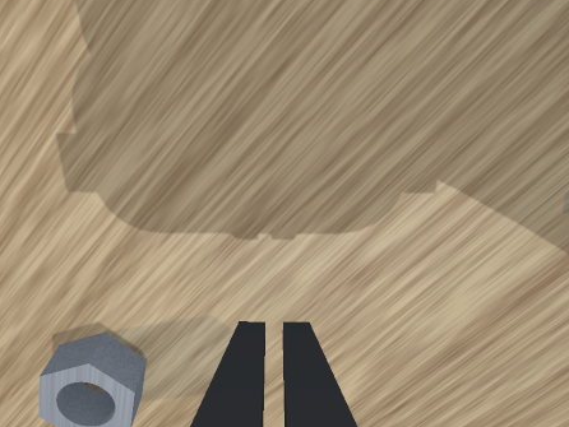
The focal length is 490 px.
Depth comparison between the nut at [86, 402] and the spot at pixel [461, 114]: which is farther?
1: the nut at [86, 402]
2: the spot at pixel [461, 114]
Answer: 1
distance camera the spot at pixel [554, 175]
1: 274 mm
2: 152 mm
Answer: 2
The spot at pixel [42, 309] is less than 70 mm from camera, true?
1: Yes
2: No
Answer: 2
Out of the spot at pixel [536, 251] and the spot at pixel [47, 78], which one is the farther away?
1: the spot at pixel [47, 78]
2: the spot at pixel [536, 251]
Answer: 2
